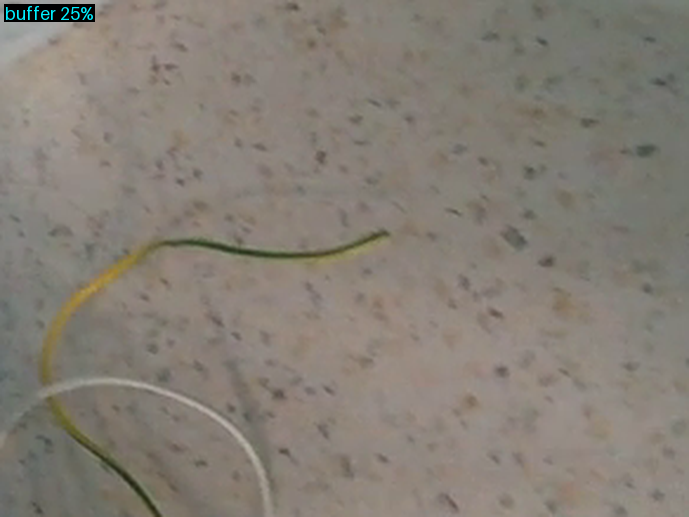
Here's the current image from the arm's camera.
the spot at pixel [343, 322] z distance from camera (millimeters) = 188
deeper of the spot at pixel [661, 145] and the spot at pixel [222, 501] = spot at pixel [222, 501]
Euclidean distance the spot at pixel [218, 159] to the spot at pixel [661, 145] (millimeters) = 93
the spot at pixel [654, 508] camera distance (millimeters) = 161
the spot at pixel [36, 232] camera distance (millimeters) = 223
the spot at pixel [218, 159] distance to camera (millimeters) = 204
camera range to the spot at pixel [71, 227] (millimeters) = 219
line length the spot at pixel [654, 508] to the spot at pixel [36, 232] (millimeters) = 152
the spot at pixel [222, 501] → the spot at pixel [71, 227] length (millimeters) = 74
